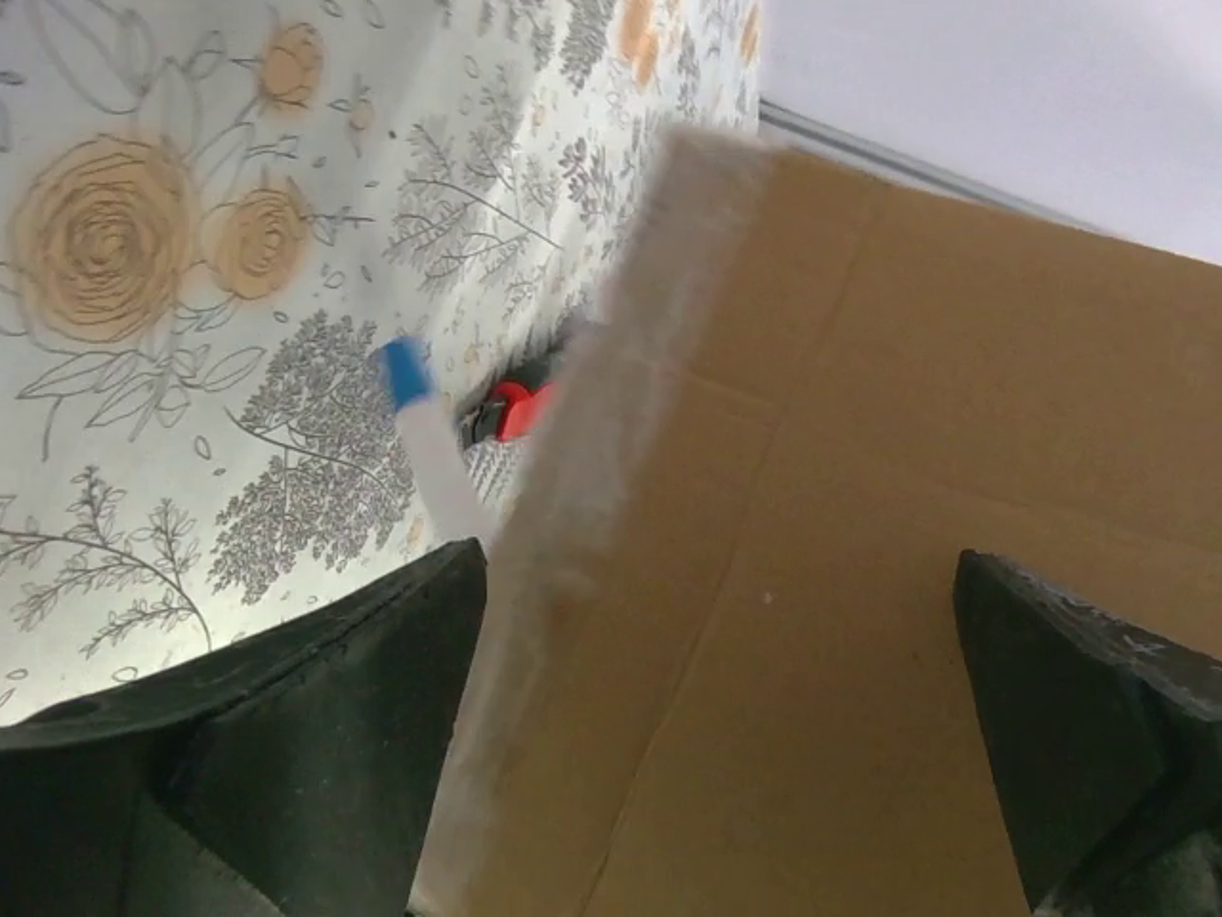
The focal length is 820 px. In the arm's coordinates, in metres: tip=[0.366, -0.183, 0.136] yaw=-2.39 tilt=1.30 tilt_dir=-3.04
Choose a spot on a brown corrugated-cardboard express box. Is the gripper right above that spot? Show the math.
Brown corrugated-cardboard express box: pixel (902, 377)
Spot straight below the gripper: (723, 570)
Offset right in the image ≈ 0.045 m
Offset up in the image ≈ -0.001 m
Image right, in the arm's axes = (cos(yaw), sin(yaw)) = (cos(-2.39), sin(-2.39)) = (-0.731, -0.683)
Image up, in the arm's axes = (-sin(yaw), cos(yaw)) = (0.683, -0.731)
Move = offset right * image right + offset up * image up = 0.045 * (-0.731, -0.683) + (-0.001) * (0.683, -0.731) = (-0.034, -0.030) m
New position = tip + move = (0.366, -0.183) + (-0.034, -0.030) = (0.332, -0.213) m
Length of the move = sqrt((-0.034)^2 + (-0.030)^2) = 0.045 m
Lined up (within 0.02 m)? 0.045 >= 0.02, so no
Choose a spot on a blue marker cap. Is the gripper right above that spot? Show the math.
Blue marker cap: pixel (401, 358)
Spot straight below the gripper: (723, 570)
Offset right in the image ≈ 0.024 m, after correcting for the viewing angle (in raw pixels, the point is left of the landing spot)
Offset up in the image ≈ -0.121 m, after correcting for the viewing angle (in raw pixels, the point is above the landing spot)
Image right, in the arm's axes = (cos(yaw), sin(yaw)) = (cos(-2.39), sin(-2.39)) = (-0.731, -0.683)
Image up, in the arm's axes = (-sin(yaw), cos(yaw)) = (0.683, -0.731)
Move = offset right * image right + offset up * image up = 0.024 * (-0.731, -0.683) + (-0.121) * (0.683, -0.731) = (-0.100, 0.072) m
New position = tip + move = (0.366, -0.183) + (-0.100, 0.072) = (0.266, -0.111) m
Length of the move = sqrt((-0.100)^2 + 0.072^2) = 0.123 m
Lined up (within 0.02 m)? 0.123 >= 0.02, so no
